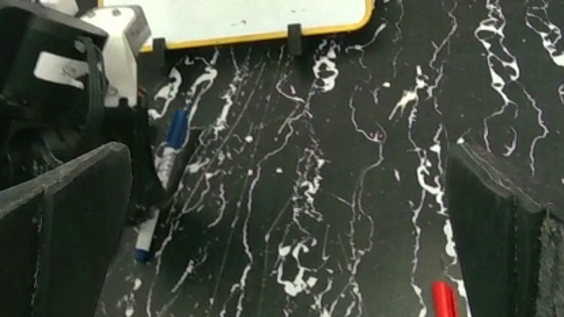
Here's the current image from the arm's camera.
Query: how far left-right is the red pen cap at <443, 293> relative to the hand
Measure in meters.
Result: Close to 0.095 meters to the right.
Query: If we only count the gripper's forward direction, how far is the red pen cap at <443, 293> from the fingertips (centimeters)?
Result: Around 4.2 centimeters forward.
